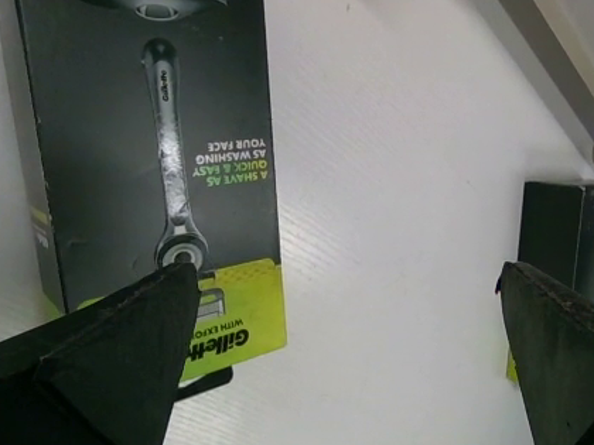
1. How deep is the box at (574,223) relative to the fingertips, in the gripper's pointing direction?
188 mm.
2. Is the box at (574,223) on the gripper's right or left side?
Right.
